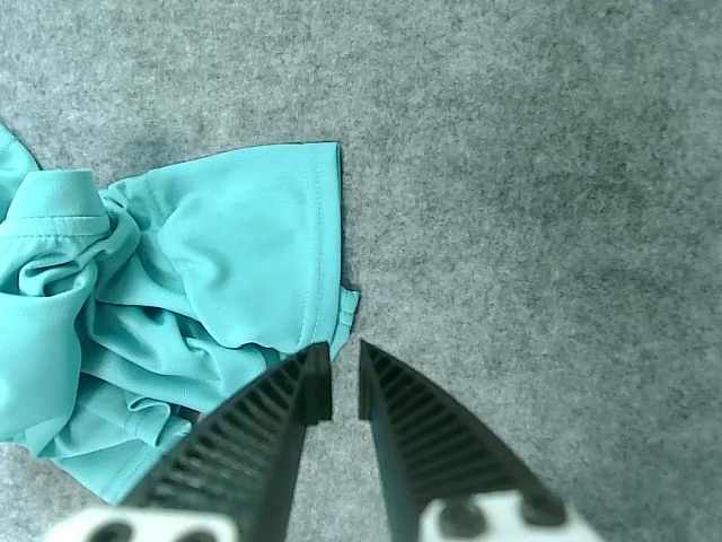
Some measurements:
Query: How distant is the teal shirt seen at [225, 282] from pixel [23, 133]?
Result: 14.2 centimetres
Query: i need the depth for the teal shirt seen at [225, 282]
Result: 24.2 centimetres
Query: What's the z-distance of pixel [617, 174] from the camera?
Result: 24.5 centimetres
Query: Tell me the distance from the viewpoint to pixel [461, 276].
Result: 25.6 centimetres
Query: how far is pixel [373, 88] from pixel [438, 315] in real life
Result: 11.7 centimetres
